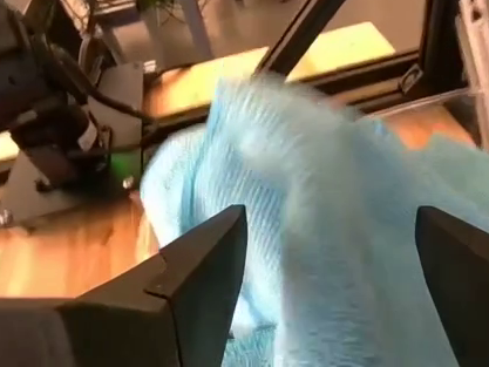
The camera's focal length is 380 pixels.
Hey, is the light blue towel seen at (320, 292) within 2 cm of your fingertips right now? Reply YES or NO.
NO
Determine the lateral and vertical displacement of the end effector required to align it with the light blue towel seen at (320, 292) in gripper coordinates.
left by 0.3 cm; down by 3.4 cm
